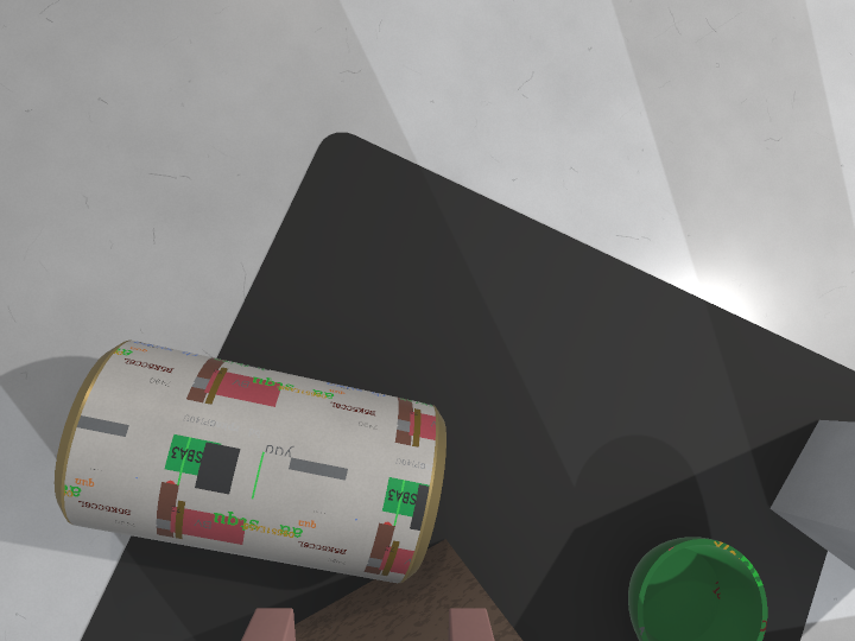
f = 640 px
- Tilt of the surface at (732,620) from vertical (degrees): 21
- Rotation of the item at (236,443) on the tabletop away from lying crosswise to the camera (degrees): 12
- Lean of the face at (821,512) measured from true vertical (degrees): 0
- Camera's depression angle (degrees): 80
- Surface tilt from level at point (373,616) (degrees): 90
